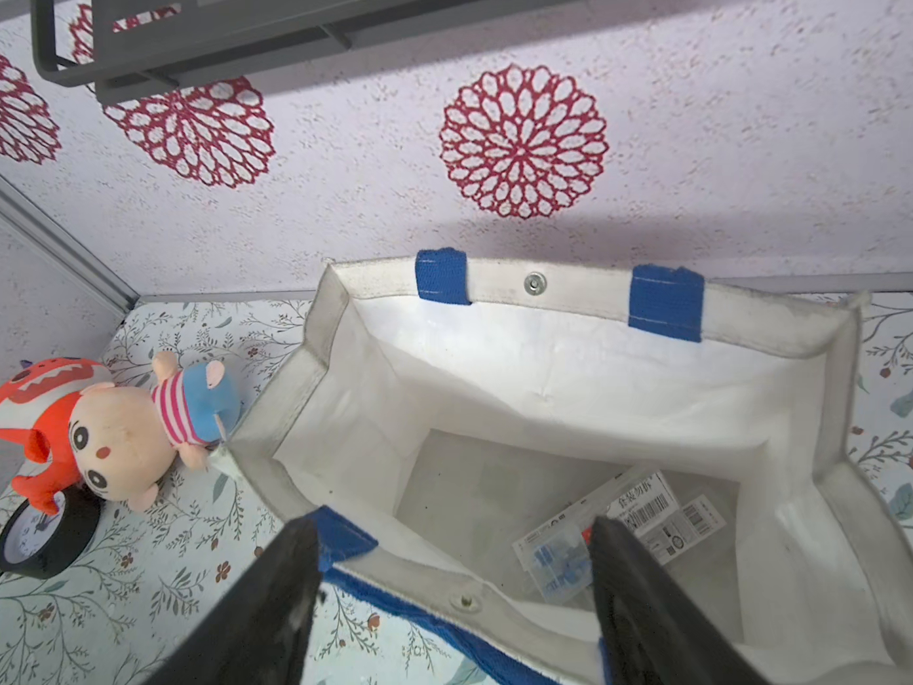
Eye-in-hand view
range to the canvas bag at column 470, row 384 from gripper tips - 247 millimeters.
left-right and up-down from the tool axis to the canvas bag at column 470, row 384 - Right: 10 millimeters / down: 122 millimeters.
